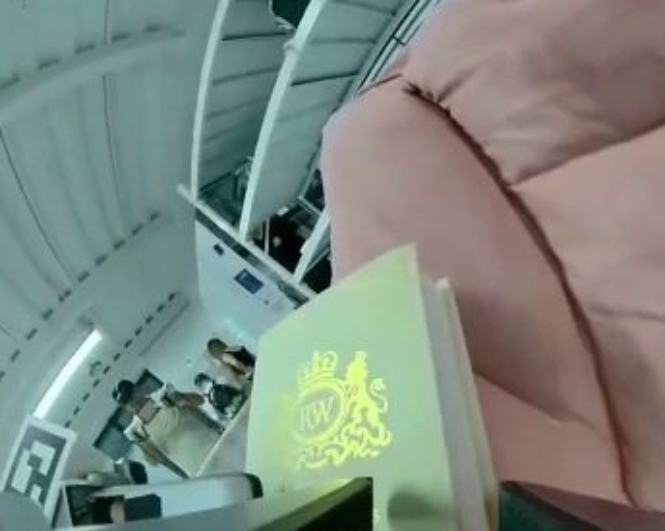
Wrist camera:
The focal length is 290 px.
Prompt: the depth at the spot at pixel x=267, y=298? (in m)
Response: 5.165 m

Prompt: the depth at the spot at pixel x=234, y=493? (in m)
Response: 0.126 m

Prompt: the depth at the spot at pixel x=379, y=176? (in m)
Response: 0.262 m

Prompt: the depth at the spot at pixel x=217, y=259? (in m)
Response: 5.293 m

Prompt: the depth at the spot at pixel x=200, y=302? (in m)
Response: 4.801 m

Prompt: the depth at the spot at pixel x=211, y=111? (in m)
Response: 1.520 m

